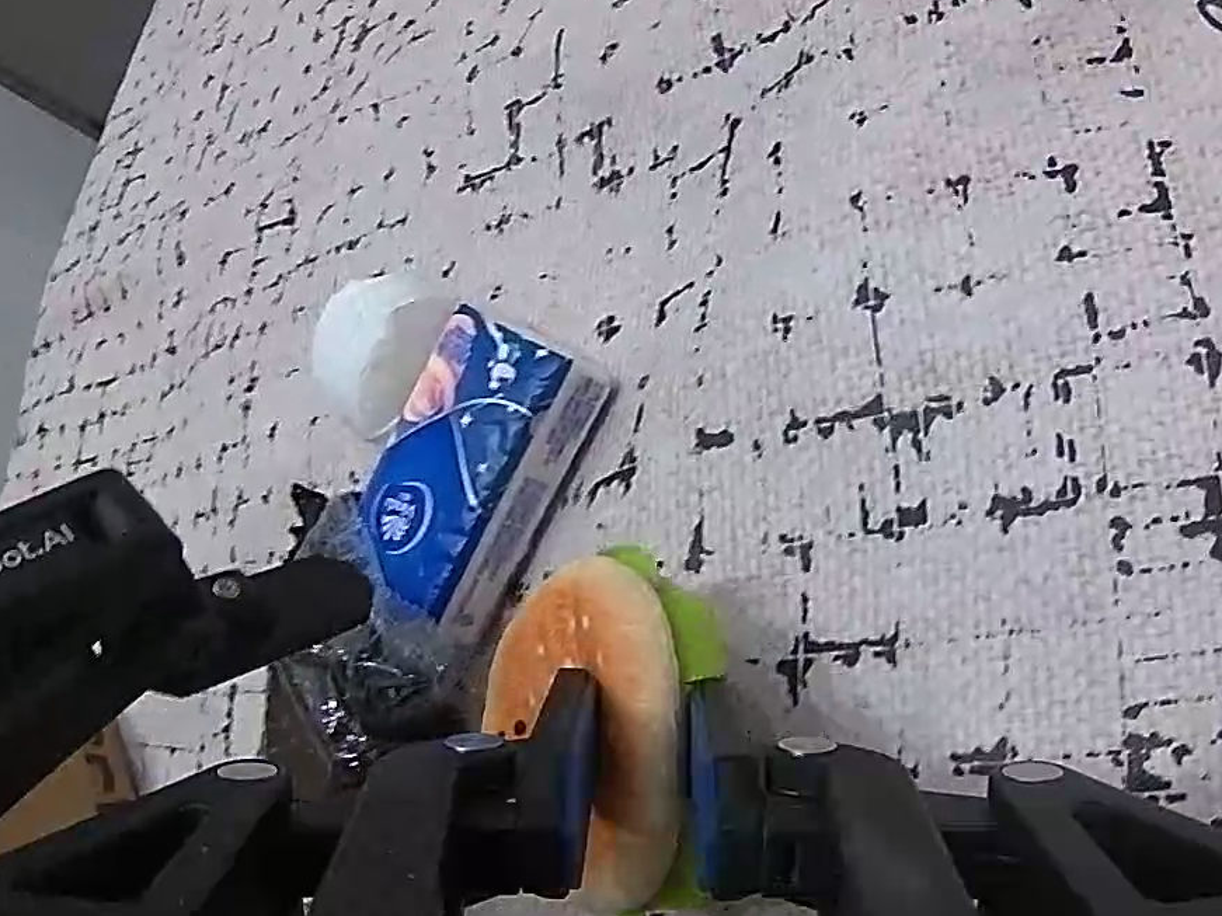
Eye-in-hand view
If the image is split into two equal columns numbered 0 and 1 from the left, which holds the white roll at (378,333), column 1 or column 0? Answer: column 0
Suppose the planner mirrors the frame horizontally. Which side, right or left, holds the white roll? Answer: right
